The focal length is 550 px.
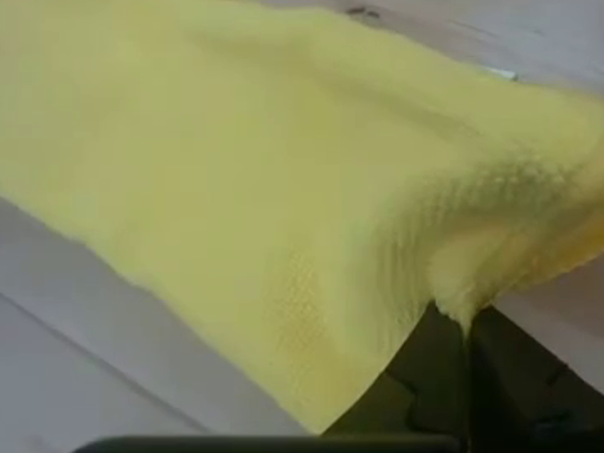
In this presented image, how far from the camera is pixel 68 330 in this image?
219 mm

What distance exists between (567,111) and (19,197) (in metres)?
0.188

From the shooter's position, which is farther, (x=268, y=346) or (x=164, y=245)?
(x=164, y=245)

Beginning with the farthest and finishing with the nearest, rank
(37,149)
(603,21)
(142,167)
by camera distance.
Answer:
(37,149), (142,167), (603,21)

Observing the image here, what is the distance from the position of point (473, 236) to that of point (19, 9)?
0.182m

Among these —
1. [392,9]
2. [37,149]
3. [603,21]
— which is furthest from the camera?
[37,149]

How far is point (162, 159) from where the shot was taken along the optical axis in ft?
0.598

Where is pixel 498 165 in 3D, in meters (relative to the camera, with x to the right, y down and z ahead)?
(0.039, -0.012, 0.103)

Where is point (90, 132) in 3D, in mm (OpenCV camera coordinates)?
(-69, -32, 197)

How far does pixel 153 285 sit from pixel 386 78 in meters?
0.100

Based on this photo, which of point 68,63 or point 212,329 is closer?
point 212,329

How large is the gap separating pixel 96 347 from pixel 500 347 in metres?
0.172

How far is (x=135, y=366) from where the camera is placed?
8.10 inches

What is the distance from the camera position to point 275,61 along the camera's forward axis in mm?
156

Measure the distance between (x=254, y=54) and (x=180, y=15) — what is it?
0.111ft

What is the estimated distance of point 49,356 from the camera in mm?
224

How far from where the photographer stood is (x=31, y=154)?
0.685 ft

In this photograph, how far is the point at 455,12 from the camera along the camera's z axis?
0.494ft

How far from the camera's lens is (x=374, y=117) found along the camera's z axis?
12.8 cm

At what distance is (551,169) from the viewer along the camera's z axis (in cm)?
9.8

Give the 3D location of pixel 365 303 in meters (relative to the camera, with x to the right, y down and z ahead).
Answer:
(0.015, 0.018, 0.124)

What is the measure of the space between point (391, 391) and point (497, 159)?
5.7cm

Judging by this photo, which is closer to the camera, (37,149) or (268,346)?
(268,346)
